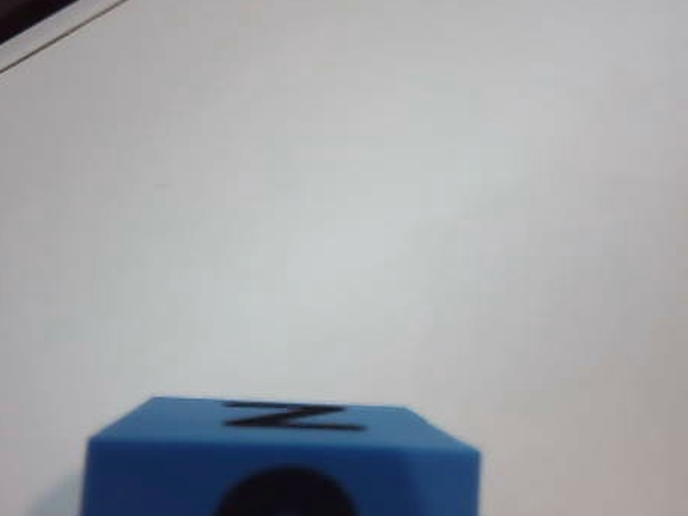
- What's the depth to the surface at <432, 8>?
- 30.6 cm from the camera.
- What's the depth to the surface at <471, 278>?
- 24.9 cm from the camera.
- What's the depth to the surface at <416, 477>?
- 8.5 cm from the camera.
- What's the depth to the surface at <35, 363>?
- 24.6 cm from the camera.
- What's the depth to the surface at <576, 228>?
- 25.5 cm from the camera.
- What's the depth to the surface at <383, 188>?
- 26.8 cm from the camera.
